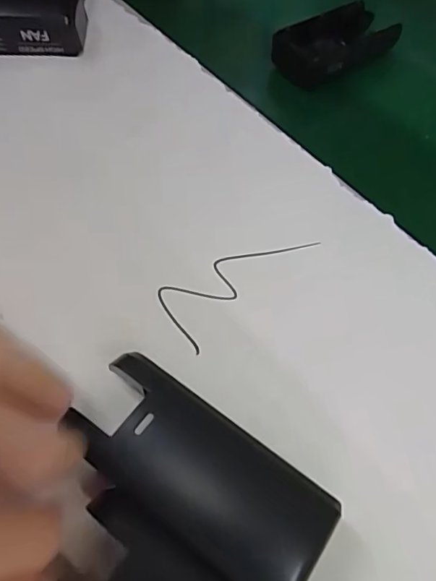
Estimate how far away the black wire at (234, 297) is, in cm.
24.9
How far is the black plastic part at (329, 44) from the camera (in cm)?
37.8
